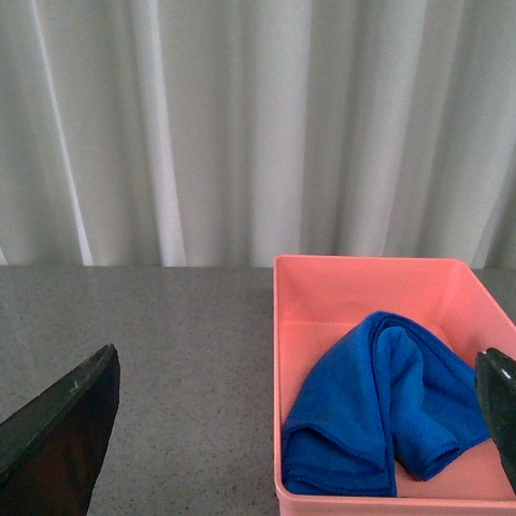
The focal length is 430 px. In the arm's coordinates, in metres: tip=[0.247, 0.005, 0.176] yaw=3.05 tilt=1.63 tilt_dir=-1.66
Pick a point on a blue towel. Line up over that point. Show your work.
Blue towel: pixel (389, 395)
Where the gripper would land: below the image
Gap right in the image: about 0.115 m
Gap up in the image: about 0.226 m
Image right, in the arm's axes = (cos(yaw), sin(yaw)) = (cos(3.05), sin(3.05)) = (-0.996, 0.091)
Image up, in the arm's axes = (-sin(yaw), cos(yaw)) = (-0.091, -0.996)
Move = gap right * image right + gap up * image up = 0.115 * (-0.996, 0.091) + 0.226 * (-0.091, -0.996) = (-0.135, -0.215) m
Goal = tip + move = (0.247, 0.005) + (-0.135, -0.215) = (0.112, -0.210) m
Distance to move = sqrt((-0.135)^2 + (-0.215)^2) = 0.254 m
Lined up to begin with (within 0.02 m)? 0.254 >= 0.02, so no
